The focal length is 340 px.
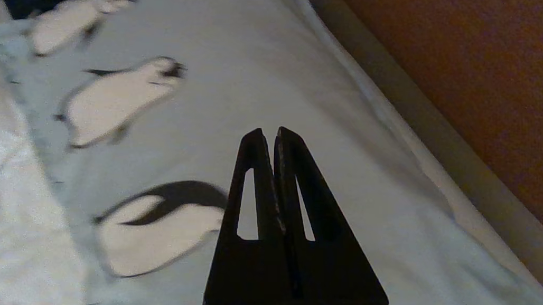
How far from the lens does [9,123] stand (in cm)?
51.3

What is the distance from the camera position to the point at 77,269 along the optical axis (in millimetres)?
462

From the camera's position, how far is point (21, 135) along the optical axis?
524 millimetres

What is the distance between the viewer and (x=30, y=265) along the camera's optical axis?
0.460 metres

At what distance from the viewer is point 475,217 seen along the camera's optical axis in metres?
0.405

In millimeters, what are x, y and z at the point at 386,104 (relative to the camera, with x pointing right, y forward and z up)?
(149, 457, 63)

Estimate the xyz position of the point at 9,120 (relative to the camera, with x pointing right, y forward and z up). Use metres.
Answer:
(-0.415, 0.514, 0.051)

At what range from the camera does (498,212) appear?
1.319 ft

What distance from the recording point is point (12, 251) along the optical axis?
1.534 ft

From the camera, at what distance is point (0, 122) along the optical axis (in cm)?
50.5

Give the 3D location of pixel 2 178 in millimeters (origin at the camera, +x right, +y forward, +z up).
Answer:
(-425, 512, -42)

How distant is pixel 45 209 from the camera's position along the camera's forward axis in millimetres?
494
